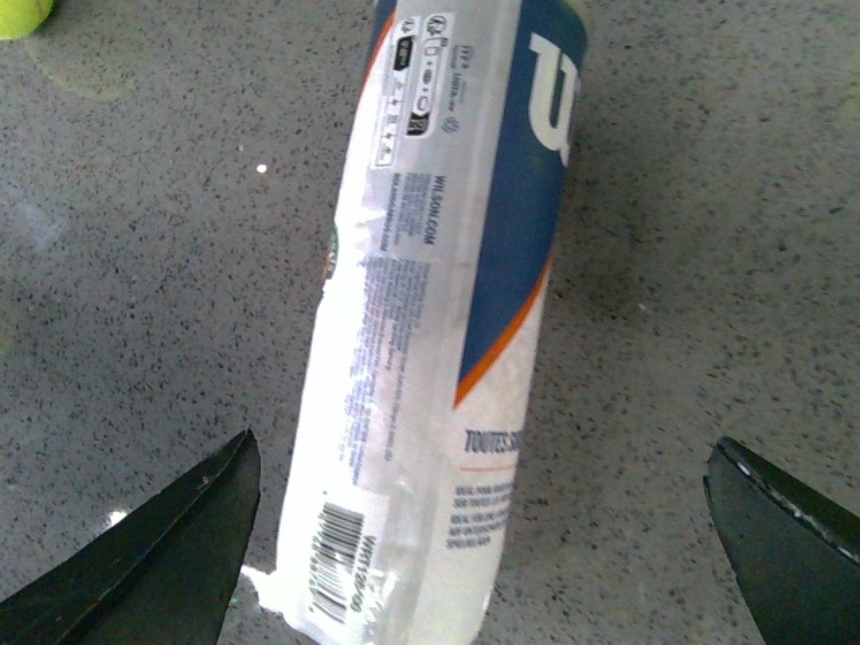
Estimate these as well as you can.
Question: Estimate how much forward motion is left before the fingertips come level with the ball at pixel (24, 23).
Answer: around 25.6 cm

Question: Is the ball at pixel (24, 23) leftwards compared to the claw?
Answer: yes

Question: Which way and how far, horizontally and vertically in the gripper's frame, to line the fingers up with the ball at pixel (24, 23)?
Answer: left 22.9 cm, then up 6.9 cm

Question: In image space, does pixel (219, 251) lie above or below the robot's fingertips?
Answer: above

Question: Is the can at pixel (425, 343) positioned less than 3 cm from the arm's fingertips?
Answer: no

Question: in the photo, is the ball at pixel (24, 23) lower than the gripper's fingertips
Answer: no

